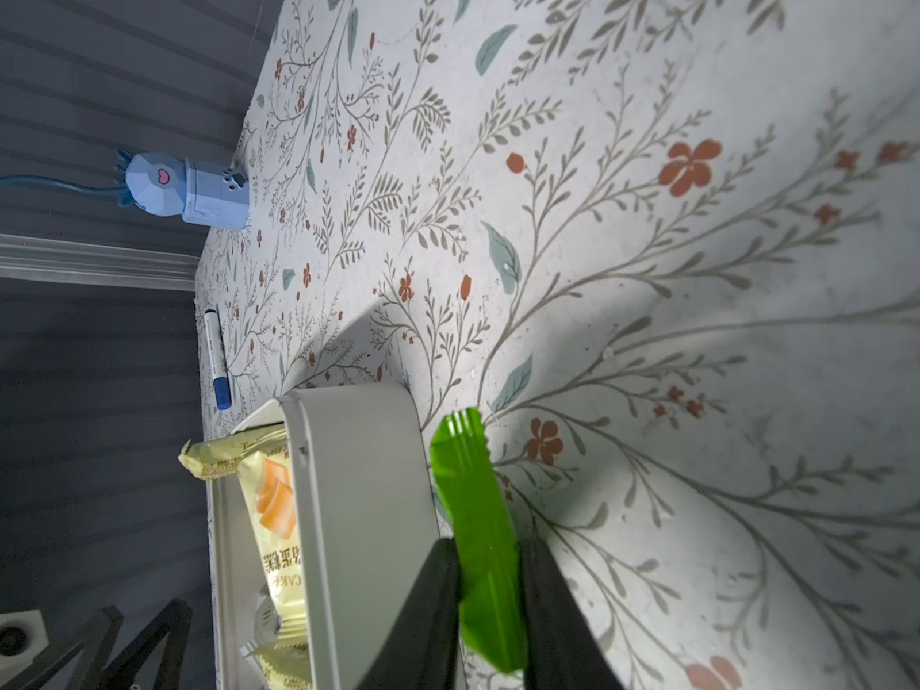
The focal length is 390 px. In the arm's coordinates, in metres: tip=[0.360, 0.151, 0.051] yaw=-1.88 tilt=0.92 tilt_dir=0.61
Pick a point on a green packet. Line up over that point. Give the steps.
Green packet: pixel (473, 489)
Where the gripper would land: (591, 510)
Error right in the picture ≈ -0.001 m
Error up in the picture ≈ 0.016 m
Picture right, in the arm's axes = (cos(yaw), sin(yaw)) = (cos(-1.88), sin(-1.88)) = (-0.304, -0.953)
Picture up, in the arm's axes = (-sin(yaw), cos(yaw)) = (0.953, -0.304)
Move = error right × picture right + error up × picture up = -0.001 × (-0.304, -0.953) + 0.016 × (0.953, -0.304) = (0.016, -0.004) m
Target = tip + move = (0.360, 0.151) + (0.016, -0.004) = (0.376, 0.147) m
Distance to move = √(0.016² + (-0.004)²) = 0.016 m
Lined up before moving (within 0.02 m)? 0.016 < 0.02, so yes
